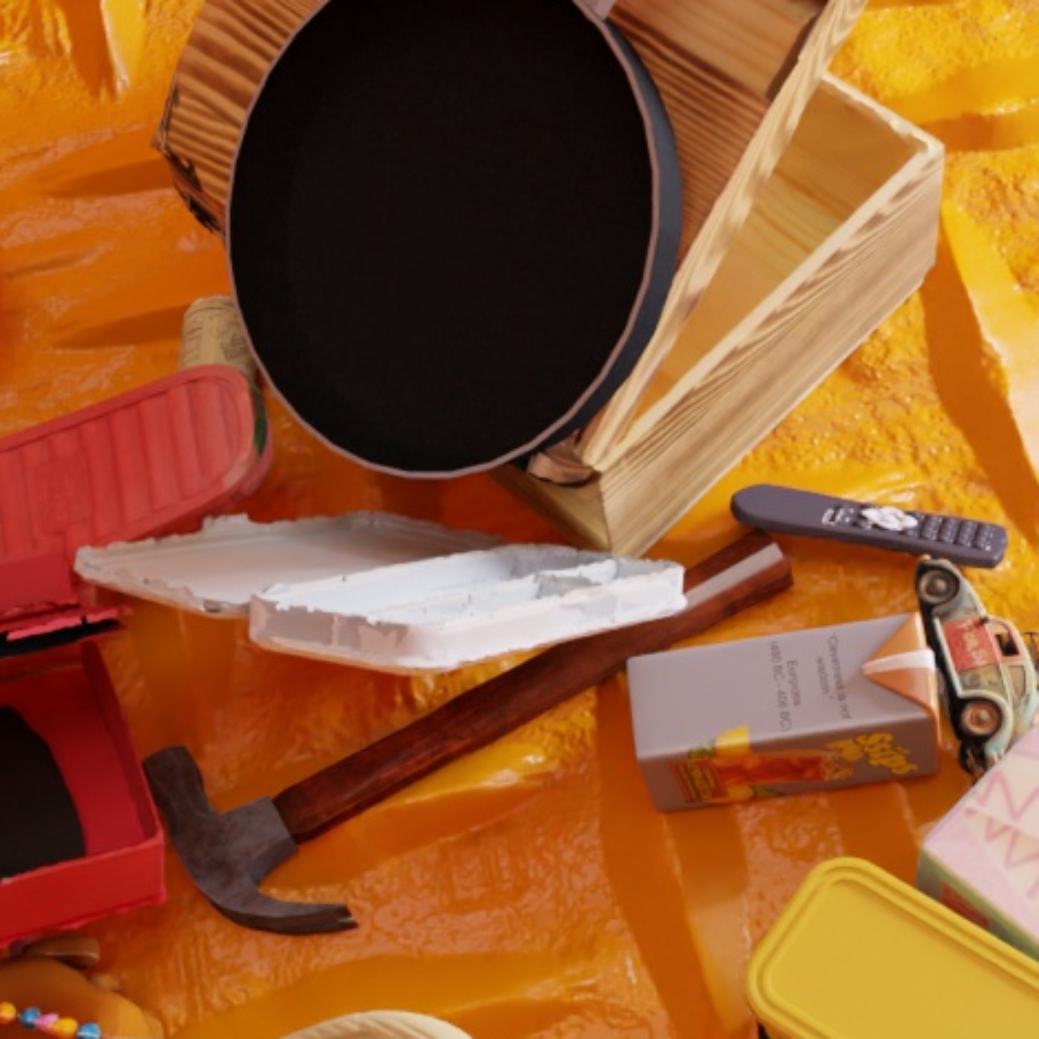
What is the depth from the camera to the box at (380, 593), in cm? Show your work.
Edge pixels: (78, 555), (682, 605)
Real size parallel to the image plane: about 25.1 cm
Size in the image = sqrt((682 - 78)^2 + (605 - 555)^2) = 606 px
Focal length: about 2030 px
Depth = focal length * real size / size in the image = 2030 * 25.1 / 606 = 84.1 cm
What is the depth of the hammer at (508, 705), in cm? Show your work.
Edge pixels: (158, 816), (792, 582)
Real size parallel to the image plane: about 30.0 cm
Size in the image = sqrt((792 - 158)^2 + (816 - 582)^2) = 676 px
Depth = focal length * real size / size in the image = 2030 * 30.0 / 676 = 90.1 cm
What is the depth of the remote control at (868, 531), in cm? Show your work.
Edge pixels: (730, 501), (1007, 549)
Real size parallel to the image plane: about 12.6 cm
Size in the image = sqrt((1007 - 730)^2 + (549 - 501)^2) = 281 px
Depth = focal length * real size / size in the image = 2030 * 12.6 / 281 = 91.0 cm
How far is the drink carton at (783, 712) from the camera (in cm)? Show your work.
Edge pixels: (637, 762), (933, 716)
Real size parallel to the image plane: about 12.6 cm
Size in the image = sqrt((933 - 637)^2 + (762 - 716)^2) = 300 px
Depth = focal length * real size / size in the image = 2030 * 12.6 / 300 = 85.3 cm
